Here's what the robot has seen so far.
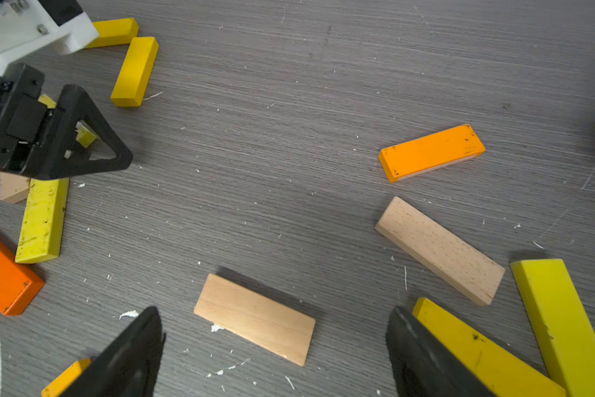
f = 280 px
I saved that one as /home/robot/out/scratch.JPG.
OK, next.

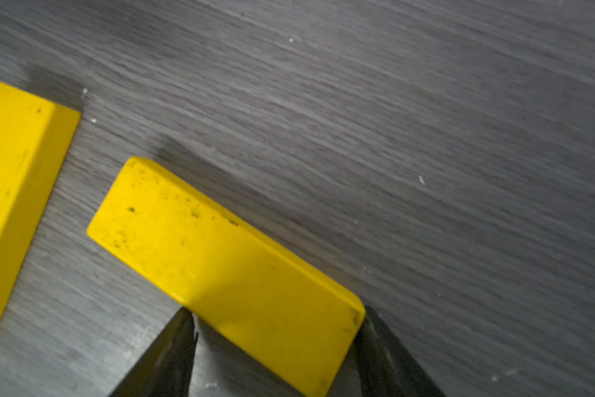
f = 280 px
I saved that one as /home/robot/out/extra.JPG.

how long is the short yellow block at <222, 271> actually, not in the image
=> about 8.9 cm
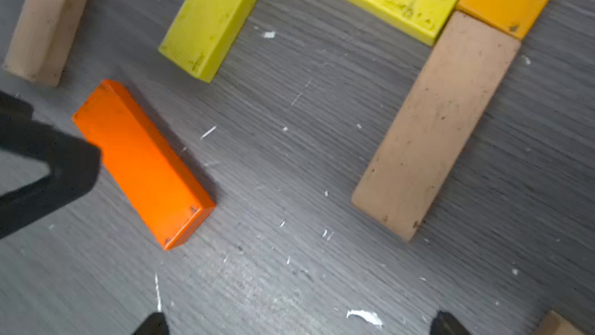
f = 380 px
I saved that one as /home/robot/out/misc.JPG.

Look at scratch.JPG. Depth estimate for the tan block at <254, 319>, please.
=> about 20.8 cm
